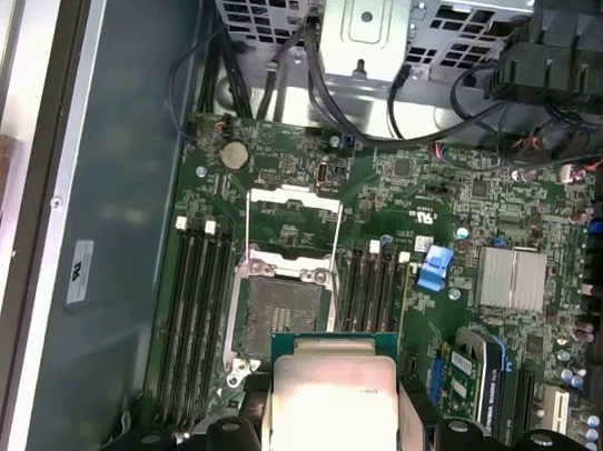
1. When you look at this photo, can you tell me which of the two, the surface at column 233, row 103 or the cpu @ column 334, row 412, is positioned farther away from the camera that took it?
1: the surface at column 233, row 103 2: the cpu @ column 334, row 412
1
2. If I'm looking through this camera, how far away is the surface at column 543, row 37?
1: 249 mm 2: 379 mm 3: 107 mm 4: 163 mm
1
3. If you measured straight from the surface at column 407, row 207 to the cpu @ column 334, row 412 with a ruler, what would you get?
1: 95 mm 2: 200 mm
2
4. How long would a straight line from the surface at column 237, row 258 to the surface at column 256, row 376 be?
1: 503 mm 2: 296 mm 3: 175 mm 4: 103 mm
3
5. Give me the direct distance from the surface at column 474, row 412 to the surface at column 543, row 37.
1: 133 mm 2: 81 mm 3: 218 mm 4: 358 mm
3
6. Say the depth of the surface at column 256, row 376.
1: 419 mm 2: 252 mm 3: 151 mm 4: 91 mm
3
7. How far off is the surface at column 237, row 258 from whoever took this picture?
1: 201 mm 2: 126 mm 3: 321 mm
3
